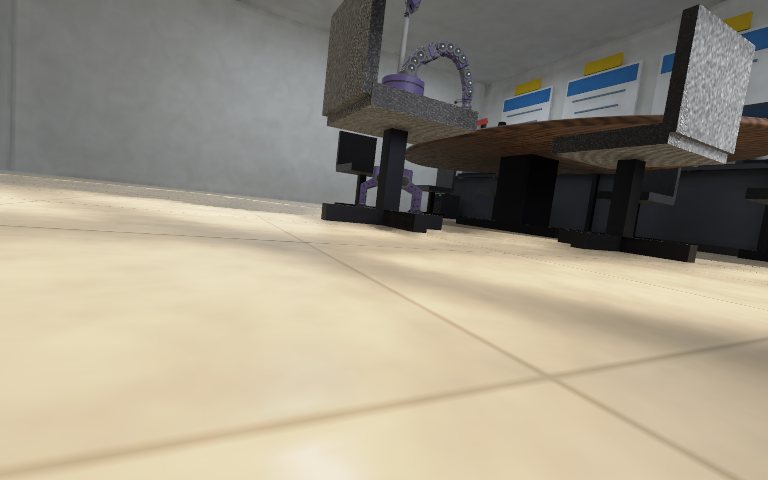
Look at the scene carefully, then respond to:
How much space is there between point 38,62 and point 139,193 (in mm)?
4795

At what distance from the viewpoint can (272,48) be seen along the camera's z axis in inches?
248.60

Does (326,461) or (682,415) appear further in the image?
(682,415)

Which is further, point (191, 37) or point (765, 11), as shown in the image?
point (191, 37)

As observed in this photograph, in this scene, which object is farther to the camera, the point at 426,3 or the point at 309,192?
the point at 309,192

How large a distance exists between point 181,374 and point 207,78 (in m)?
6.98

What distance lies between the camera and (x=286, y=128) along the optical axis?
6.60 metres

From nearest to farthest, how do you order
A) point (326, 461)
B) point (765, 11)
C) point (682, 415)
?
point (326, 461) → point (682, 415) → point (765, 11)

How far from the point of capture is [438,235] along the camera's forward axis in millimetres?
1482

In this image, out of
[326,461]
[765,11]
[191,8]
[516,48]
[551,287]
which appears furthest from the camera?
[516,48]

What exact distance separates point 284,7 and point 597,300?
23.291 feet

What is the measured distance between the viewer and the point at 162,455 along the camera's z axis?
123mm

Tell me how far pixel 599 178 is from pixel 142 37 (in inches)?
275.20

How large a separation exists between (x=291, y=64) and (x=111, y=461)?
7.34 metres

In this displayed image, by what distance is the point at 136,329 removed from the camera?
22.3 cm

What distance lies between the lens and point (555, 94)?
6780 mm

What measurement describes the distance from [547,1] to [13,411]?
6.47 meters

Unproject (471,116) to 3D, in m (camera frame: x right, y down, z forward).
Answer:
(0.355, -0.501, 1.449)

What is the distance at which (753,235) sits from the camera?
339.8 centimetres

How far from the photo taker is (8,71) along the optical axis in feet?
15.82

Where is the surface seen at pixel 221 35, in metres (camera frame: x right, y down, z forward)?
(-2.703, -3.402, 5.939)

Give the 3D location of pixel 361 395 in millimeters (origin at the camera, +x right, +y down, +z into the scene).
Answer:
(-11, 77, 176)

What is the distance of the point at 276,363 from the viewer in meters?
0.20
